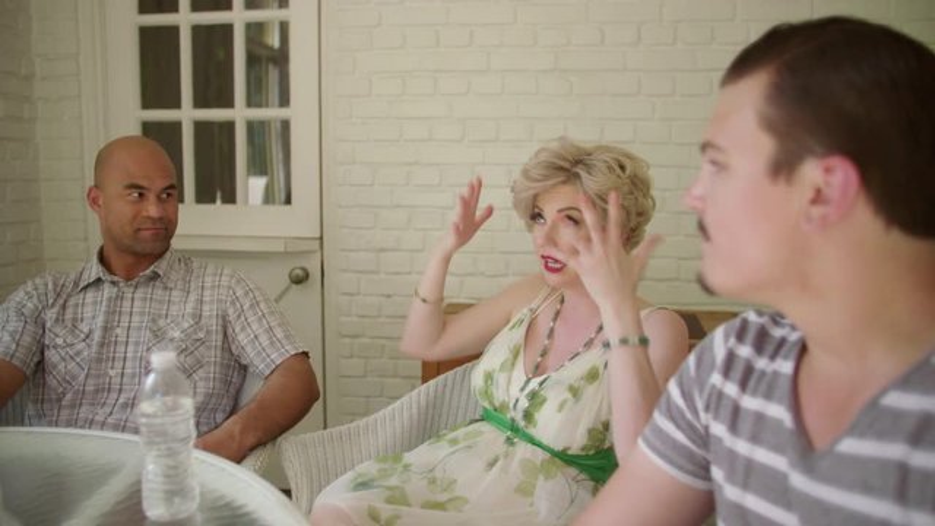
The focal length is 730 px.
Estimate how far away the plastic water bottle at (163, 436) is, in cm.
127.4
